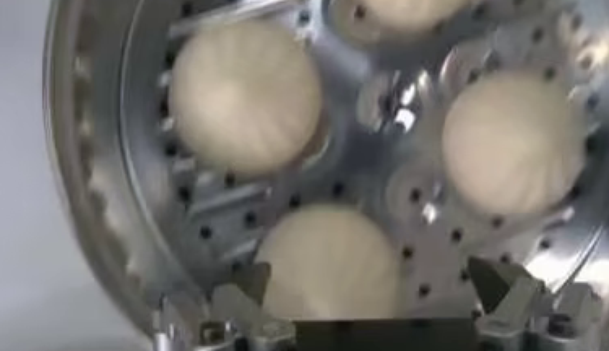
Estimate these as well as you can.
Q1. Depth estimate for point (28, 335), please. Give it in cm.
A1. 43.8cm

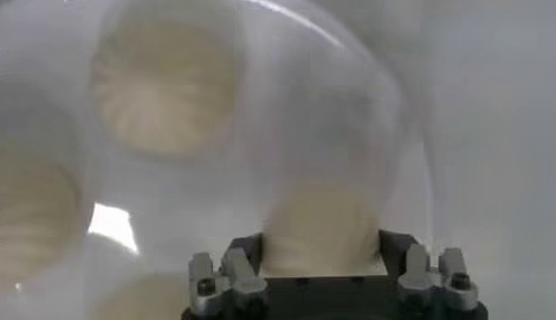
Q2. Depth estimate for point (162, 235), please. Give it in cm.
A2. 25.3cm

